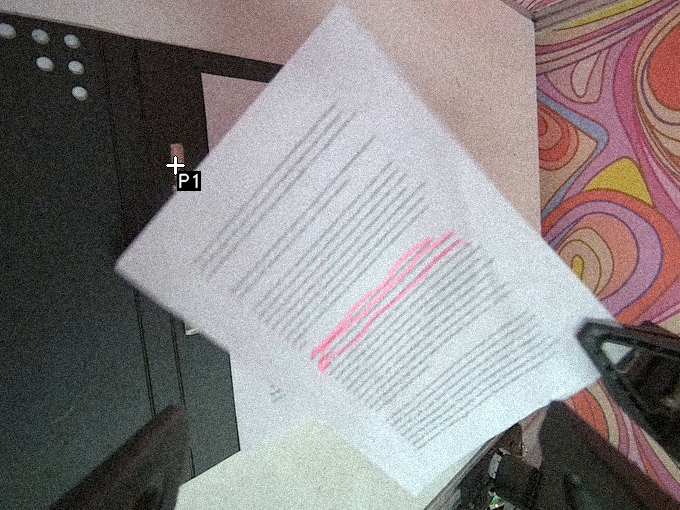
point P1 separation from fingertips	23.8 centimetres
